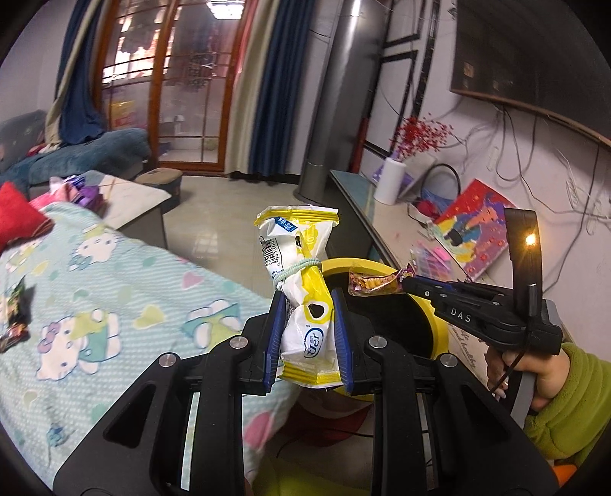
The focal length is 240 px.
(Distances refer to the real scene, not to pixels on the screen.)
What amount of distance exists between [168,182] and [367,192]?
119.7 centimetres

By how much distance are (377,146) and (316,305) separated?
1.690 meters

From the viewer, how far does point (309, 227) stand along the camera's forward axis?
0.443 feet

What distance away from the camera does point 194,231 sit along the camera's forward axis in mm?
1287

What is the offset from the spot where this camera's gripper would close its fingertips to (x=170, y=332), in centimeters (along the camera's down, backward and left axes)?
(5.2, -5.7, 13.1)

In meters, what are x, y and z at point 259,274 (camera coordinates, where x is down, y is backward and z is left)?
(0.149, -1.118, 0.221)

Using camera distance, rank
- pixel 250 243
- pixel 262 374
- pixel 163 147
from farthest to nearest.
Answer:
1. pixel 163 147
2. pixel 250 243
3. pixel 262 374

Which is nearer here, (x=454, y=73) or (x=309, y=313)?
(x=309, y=313)

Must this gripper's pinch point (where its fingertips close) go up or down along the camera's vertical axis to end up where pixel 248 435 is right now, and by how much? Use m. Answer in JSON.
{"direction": "down", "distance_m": 0.111}

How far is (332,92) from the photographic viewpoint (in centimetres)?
141.1

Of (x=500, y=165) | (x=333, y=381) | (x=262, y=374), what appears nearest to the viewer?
(x=262, y=374)

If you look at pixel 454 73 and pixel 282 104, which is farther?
pixel 282 104

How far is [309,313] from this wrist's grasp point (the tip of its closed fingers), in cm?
3.0

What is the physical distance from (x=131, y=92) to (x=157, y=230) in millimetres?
2030

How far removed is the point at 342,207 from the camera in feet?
3.407

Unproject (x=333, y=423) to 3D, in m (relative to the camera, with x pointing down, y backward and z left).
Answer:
(0.395, -0.400, -0.062)

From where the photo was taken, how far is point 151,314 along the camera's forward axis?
0.199 metres

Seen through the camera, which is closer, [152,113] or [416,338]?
[416,338]

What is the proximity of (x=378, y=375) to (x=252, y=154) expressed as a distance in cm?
197.1

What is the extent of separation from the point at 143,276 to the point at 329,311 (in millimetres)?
251

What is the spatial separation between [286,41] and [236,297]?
1941 millimetres

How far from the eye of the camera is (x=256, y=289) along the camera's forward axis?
40.57 inches

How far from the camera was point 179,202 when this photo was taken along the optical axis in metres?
1.522

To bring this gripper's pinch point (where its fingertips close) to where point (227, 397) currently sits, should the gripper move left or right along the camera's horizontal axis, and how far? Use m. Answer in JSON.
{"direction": "left", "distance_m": 0.021}

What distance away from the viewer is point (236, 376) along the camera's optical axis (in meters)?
0.062

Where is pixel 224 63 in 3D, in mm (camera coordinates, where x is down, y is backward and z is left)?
(-1666, -1611, 753)

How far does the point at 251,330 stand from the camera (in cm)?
8.6
